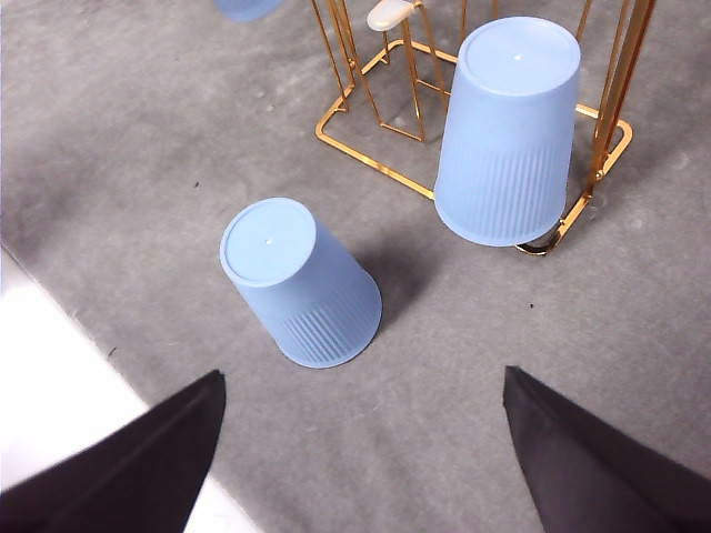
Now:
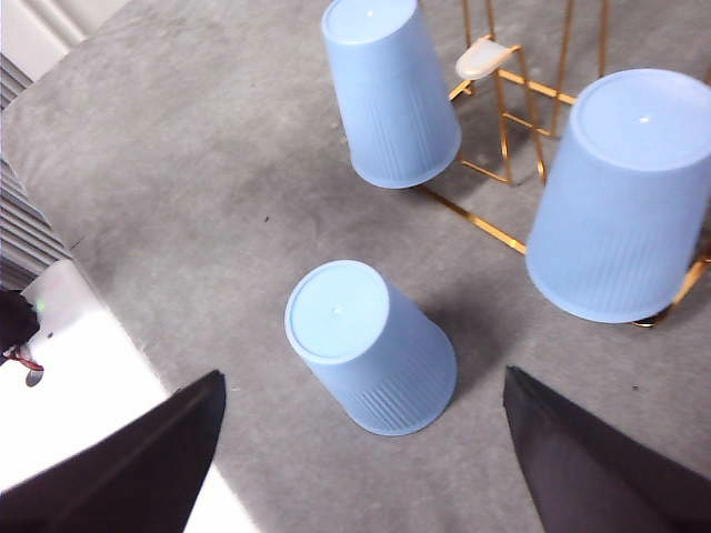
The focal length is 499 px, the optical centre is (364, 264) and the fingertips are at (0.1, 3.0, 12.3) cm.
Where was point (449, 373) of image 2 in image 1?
[375, 306]
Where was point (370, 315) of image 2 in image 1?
[299, 242]
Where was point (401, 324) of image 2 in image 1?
[329, 252]
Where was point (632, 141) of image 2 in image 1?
[509, 74]
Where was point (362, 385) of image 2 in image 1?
[294, 310]
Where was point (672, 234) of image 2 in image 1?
[548, 154]
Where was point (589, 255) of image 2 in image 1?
[483, 179]
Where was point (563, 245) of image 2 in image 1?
[463, 172]
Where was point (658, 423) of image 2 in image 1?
[550, 332]
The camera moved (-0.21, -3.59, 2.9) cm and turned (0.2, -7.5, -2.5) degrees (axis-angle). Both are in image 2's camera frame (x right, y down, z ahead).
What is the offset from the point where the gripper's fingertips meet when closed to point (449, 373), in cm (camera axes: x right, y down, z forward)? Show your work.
Match in image 1: (375, 306)
Lens distortion: small
Without the rotation = (375, 306) rotated by (-0.2, 7.5, 2.5) degrees = (439, 310)
Shift in y = 310 - 373 = -63 px
Pixels from centre = 310 - 264 = 46 px
Depth = (focal length * move down - pixels from centre * move ahead) / shift = (499 * (-3.59) - 46 * 2.9) / (-63) = (-1791.41 - 133.4) / (-63) = -1924.81 / (-63) = 30.6 cm
Right of the camera = (x - centre x) * depth / focal length = (449 - 364) * 30.6 / 499 = 5.2 cm
Down from the camera = (y - centre y) * depth / focal length = (373 - 264) * 30.6 / 499 = 6.7 cm
From the fingertips = (right, down, depth) - fingertips = (5.2, 6.7, 30.6) - (0.1, 3.0, 12.3) = (5.1, 3.7, 18.3) cm
Would closing now pinch that exact spot? no
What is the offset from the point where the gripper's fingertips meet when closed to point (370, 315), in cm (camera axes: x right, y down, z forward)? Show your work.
Match in image 1: (299, 242)
Lens distortion: small
Without the rotation = (299, 242) rotated by (-0.2, 7.5, 2.5) degrees = (366, 243)
Shift in y = 243 - 315 = -72 px
Pixels from centre = 243 - 264 = -21 px
Depth = (focal length * move down - pixels from centre * move ahead) / shift = (499 * (-3.59) - (-21) * 2.9) / (-72) = (-1791.41 - (-60.9)) / (-72) = -1730.51 / (-72) = 24.0 cm
Right of the camera = (x - centre x) * depth / focal length = (370 - 364) * 24.0 / 499 = 0.3 cm
Down from the camera = (y - centre y) * depth / focal length = (315 - 264) * 24.0 / 499 = 2.5 cm
From the fingertips = (right, down, depth) - fingertips = (0.3, 2.5, 24.0) - (0.1, 3.0, 12.3) = (0.2, -0.5, 11.7) cm
Would closing now pinch that exact spot? no
